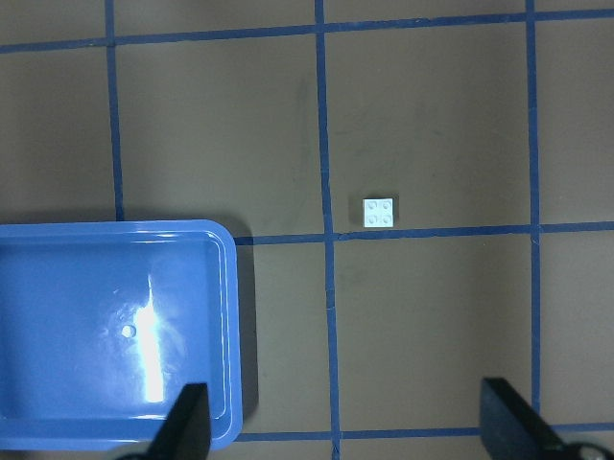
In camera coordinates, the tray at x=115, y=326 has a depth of 53.4 centimetres.
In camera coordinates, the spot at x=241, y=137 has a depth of 51.7 centimetres.
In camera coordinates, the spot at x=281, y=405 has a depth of 53.6 centimetres.
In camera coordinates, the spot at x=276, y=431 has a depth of 53.8 centimetres.
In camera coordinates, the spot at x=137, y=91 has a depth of 51.8 centimetres.
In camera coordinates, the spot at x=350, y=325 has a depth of 52.7 centimetres.
